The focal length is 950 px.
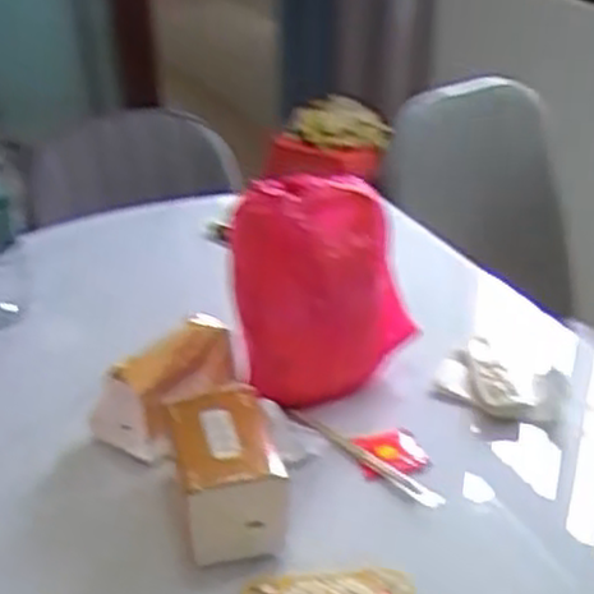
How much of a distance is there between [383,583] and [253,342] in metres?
0.315

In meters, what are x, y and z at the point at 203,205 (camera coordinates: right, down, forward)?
(-0.142, -0.138, 1.485)

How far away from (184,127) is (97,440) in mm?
711

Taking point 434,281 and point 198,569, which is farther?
point 434,281

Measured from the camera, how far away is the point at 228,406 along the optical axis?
885mm

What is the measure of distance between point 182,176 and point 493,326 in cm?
59.5

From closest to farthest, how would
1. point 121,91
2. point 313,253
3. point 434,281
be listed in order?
point 313,253, point 434,281, point 121,91

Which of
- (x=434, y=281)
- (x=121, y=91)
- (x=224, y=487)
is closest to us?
(x=224, y=487)

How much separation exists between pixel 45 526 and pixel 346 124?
166.9 centimetres

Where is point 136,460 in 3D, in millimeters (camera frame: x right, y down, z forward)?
(-167, 170, 978)

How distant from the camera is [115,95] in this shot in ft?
8.073

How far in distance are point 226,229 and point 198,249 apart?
53 millimetres

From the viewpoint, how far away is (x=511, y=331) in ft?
4.169

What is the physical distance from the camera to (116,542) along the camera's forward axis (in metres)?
0.978

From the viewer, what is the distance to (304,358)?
99.7 centimetres

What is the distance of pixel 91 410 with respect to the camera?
1025mm

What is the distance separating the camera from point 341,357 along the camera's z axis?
3.217 ft

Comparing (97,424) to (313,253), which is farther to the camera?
(97,424)

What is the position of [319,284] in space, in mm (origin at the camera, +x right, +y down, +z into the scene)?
(22, -11, 922)

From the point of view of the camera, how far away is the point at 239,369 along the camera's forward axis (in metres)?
1.007

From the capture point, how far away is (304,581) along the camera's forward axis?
80.2 centimetres

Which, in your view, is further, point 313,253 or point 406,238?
point 406,238

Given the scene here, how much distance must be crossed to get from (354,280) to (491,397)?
20.3 cm
